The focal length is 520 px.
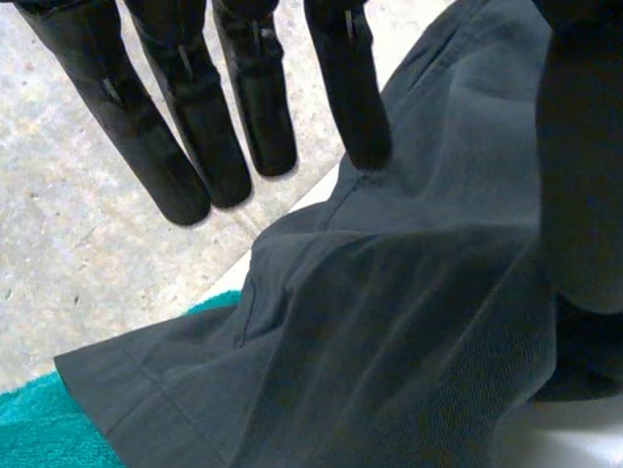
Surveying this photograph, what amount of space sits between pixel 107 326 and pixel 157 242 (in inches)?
4.73

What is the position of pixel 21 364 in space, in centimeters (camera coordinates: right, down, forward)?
(-33.6, 15.2, 60.3)

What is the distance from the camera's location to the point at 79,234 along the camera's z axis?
62.6 centimetres

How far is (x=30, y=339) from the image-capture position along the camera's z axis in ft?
1.99

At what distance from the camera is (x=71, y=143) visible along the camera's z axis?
2.025 feet

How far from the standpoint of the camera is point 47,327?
2.017 ft

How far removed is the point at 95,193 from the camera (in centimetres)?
63.1

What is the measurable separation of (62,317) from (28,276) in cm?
6.1

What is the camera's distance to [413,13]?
2.544 ft

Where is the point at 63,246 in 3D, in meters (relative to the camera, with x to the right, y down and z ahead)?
(-0.291, 0.015, 0.619)

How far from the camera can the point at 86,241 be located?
629mm

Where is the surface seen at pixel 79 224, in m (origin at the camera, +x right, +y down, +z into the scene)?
(-0.275, -0.011, 0.625)

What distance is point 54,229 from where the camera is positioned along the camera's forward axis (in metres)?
0.61

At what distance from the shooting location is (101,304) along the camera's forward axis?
0.64 metres

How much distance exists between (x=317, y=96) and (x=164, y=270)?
309mm
